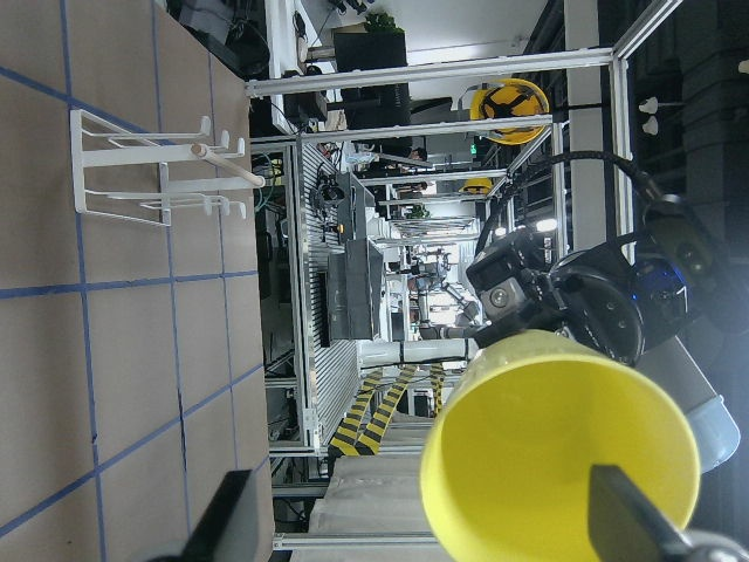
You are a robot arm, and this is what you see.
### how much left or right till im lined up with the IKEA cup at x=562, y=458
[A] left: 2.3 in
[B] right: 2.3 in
[B]

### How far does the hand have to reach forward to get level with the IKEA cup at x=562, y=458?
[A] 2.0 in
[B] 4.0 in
[A]

